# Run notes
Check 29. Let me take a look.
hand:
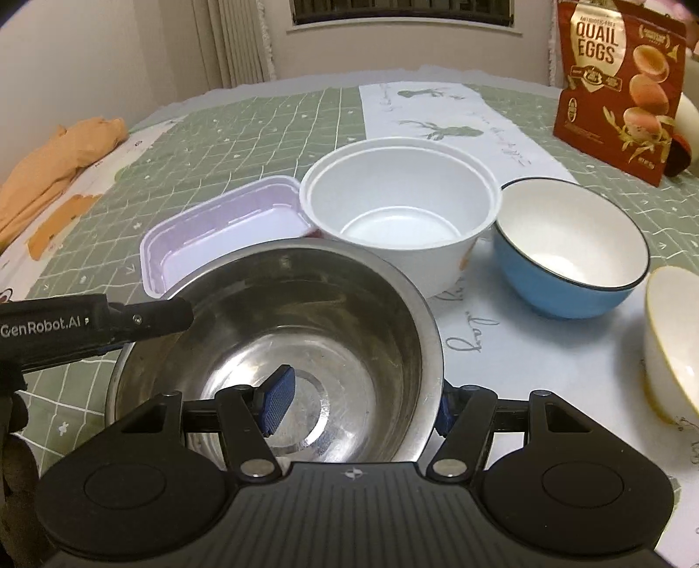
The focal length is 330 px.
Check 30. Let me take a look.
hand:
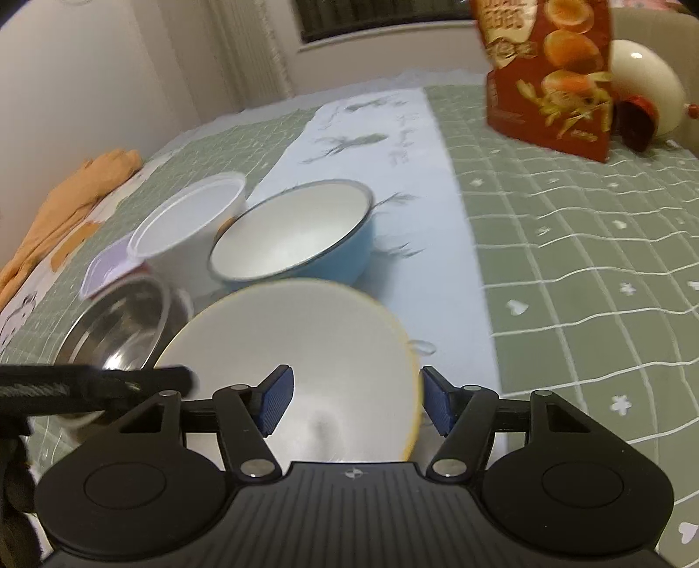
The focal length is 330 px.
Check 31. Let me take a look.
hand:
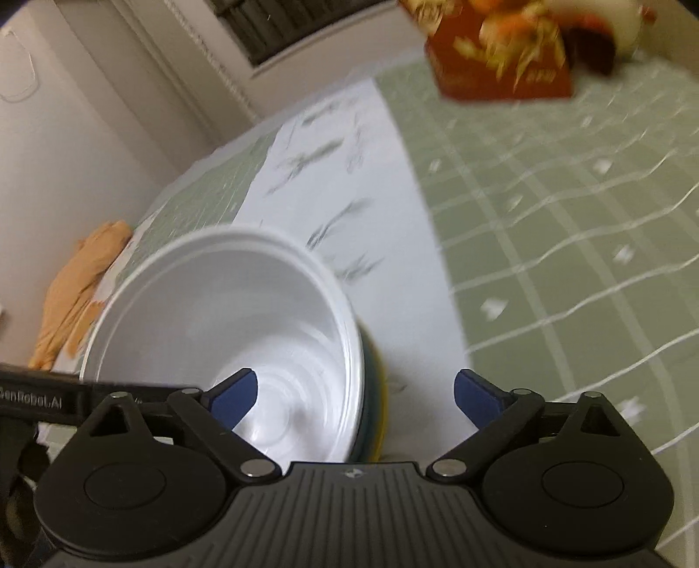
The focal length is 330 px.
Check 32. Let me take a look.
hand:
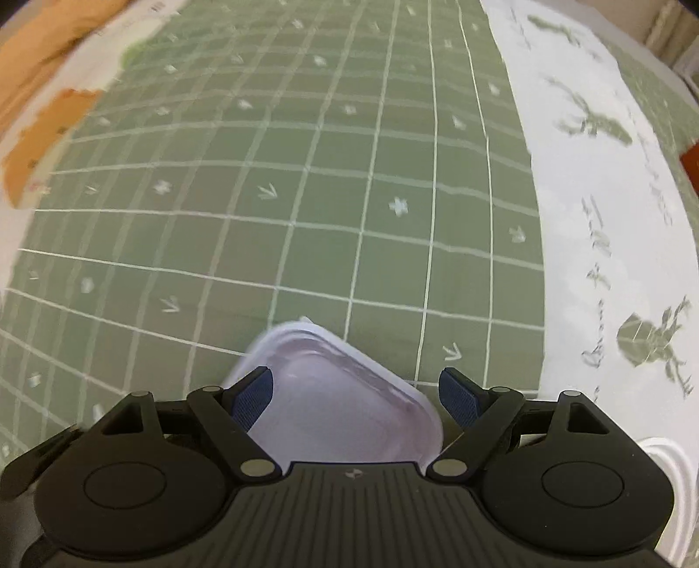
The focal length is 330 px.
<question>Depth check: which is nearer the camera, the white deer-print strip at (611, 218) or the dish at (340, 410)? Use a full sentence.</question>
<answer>Looking at the white deer-print strip at (611, 218) and the dish at (340, 410), what sits nearer the lens is the dish.</answer>
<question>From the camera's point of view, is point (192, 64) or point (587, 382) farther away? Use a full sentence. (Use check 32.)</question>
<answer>In terms of distance to the camera, between point (587, 382) and point (192, 64) the larger belongs to point (192, 64).</answer>
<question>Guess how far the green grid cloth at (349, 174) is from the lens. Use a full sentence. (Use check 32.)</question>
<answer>Seen from the camera, the green grid cloth at (349, 174) lies at a depth of 24.3 centimetres.</answer>
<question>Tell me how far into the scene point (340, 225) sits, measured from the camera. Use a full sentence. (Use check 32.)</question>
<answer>Point (340, 225) appears at a camera distance of 23.1 centimetres.</answer>
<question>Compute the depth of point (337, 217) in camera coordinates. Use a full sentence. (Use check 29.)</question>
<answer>Point (337, 217) has a depth from the camera of 26.3 centimetres.</answer>
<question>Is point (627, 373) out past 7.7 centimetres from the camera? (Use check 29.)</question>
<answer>yes</answer>
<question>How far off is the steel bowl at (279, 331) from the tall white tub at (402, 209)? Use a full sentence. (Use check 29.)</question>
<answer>The vector from the tall white tub at (402, 209) to the steel bowl at (279, 331) has a length of 17.8 centimetres.</answer>
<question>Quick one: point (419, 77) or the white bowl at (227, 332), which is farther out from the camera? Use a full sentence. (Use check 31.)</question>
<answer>Between point (419, 77) and the white bowl at (227, 332), the one that lies farther from the camera is point (419, 77).</answer>
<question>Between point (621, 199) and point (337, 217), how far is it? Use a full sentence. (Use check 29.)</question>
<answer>The Euclidean distance from point (337, 217) to point (621, 199) measures 41.1 centimetres.</answer>
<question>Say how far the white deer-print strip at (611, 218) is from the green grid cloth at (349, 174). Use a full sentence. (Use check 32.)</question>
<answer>The white deer-print strip at (611, 218) and the green grid cloth at (349, 174) are 26.7 centimetres apart.</answer>
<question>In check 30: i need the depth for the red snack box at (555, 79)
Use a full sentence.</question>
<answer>Along the camera's viewing axis, the red snack box at (555, 79) is 33.2 centimetres out.</answer>
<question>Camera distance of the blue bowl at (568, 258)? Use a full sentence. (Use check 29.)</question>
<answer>The camera sees the blue bowl at (568, 258) at a depth of 25.5 centimetres.</answer>
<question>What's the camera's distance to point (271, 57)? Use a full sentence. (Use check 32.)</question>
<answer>As far as I can tell, point (271, 57) is 29.2 centimetres from the camera.</answer>
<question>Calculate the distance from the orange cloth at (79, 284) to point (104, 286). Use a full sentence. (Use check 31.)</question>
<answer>Measured in 3D, the distance from the orange cloth at (79, 284) to point (104, 286) is 22.3 centimetres.</answer>
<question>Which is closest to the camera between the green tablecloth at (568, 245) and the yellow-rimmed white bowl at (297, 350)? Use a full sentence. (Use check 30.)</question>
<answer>Of the green tablecloth at (568, 245) and the yellow-rimmed white bowl at (297, 350), the one in front from the camera's view is the yellow-rimmed white bowl.</answer>
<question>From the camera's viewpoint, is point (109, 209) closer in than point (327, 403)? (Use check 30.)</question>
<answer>no</answer>
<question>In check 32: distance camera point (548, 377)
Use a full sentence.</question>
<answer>The scene depth at point (548, 377) is 20.7 centimetres.</answer>
